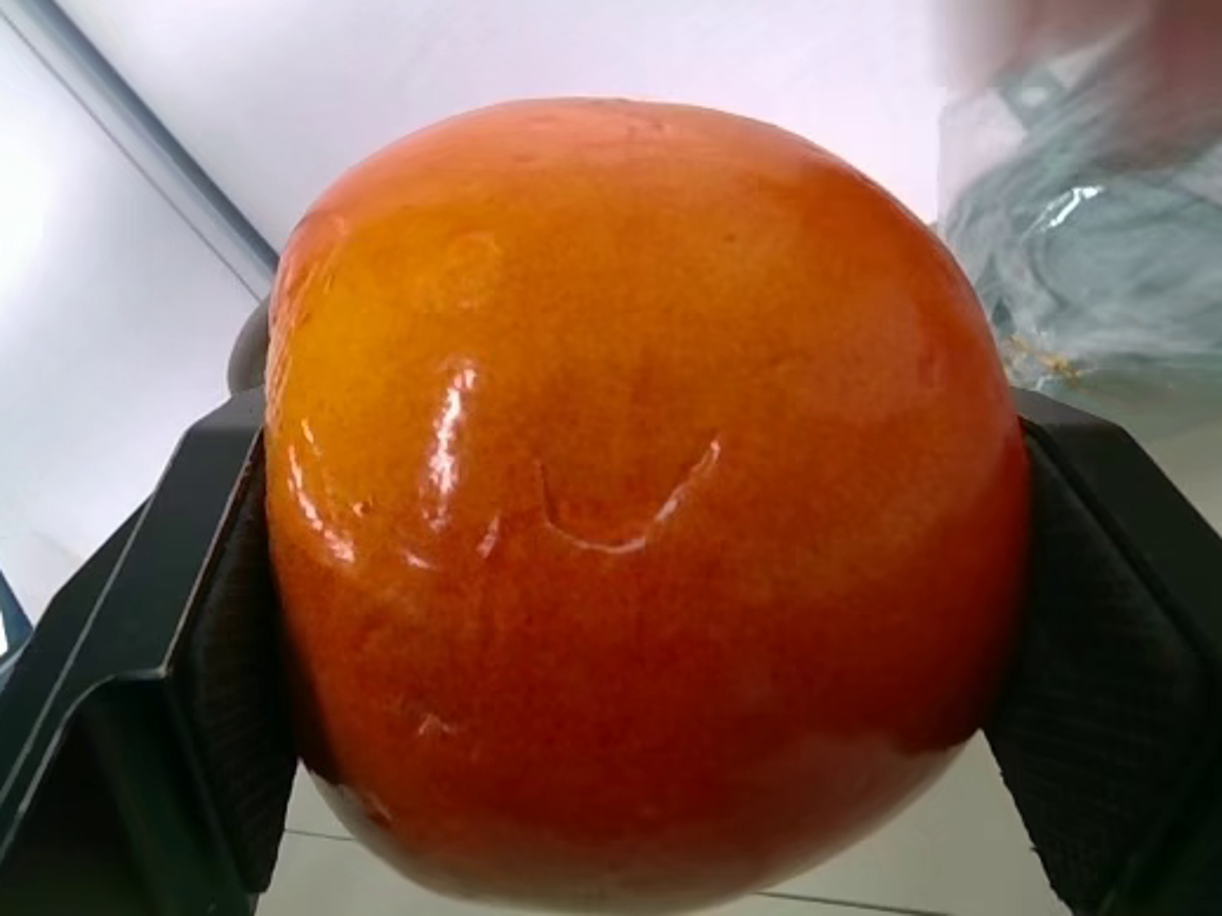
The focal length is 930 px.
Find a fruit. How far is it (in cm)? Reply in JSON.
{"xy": [636, 495], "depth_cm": 5.9}
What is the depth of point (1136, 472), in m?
0.070
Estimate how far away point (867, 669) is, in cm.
6.2
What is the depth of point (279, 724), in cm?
7.1
